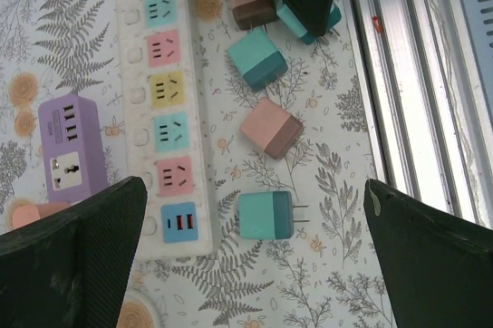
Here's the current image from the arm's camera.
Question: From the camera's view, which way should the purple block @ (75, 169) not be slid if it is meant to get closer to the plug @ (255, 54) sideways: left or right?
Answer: Left

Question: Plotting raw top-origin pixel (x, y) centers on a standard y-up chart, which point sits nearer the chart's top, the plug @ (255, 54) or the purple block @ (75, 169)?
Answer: The purple block

